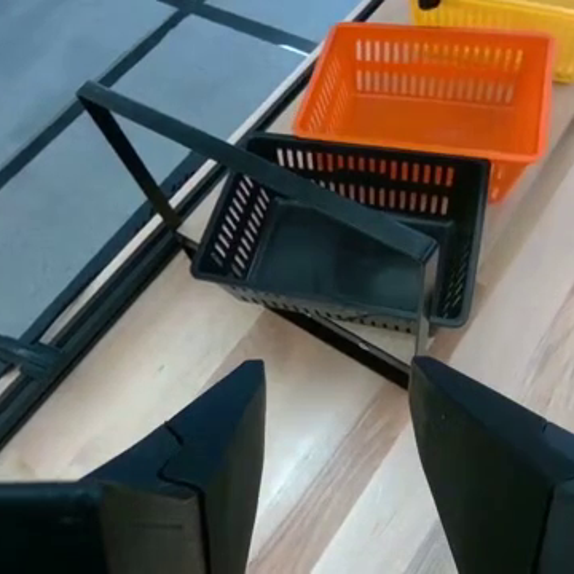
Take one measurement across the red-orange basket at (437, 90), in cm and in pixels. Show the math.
Actual size: about 16.9 cm
Edge pixels: (323, 52), (548, 128)
Apparent size = sqrt((548 - 323)^2 + (128 - 52)^2) = 237 px
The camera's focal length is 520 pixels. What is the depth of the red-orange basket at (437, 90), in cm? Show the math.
Depth = focal length * actual size / apparent size = 520 * 16.9 / 237 = 37.1 cm
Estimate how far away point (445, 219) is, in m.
0.35
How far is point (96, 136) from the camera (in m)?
1.78
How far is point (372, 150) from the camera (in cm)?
32.1
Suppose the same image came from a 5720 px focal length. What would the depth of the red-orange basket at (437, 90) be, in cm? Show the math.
Depth = focal length * actual size / apparent size = 5720 * 16.9 / 237 = 407.9 cm
